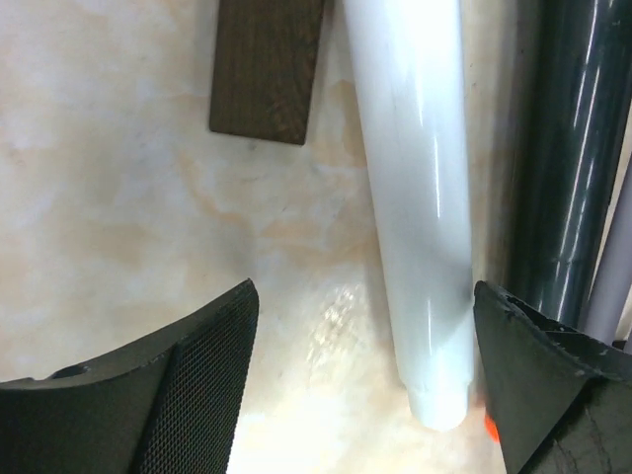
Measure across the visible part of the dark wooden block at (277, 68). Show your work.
Physical size ≈ 2.9 cm
Endpoints: (214, 63), (314, 72)
Size in pixels = sqrt((314 - 214)^2 + (72 - 63)^2) = 100 px
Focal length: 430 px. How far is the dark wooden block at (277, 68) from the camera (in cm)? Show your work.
Distance from the camera = focal length * physical size / size in pixels = 430 * 2.9 / 100 = 12.5 cm
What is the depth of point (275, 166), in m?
0.149
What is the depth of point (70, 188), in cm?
13.1
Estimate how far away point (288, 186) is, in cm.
15.2
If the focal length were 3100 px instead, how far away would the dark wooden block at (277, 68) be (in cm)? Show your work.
Distance from the camera = focal length * physical size / size in pixels = 3100 * 2.9 / 100 = 89.9 cm
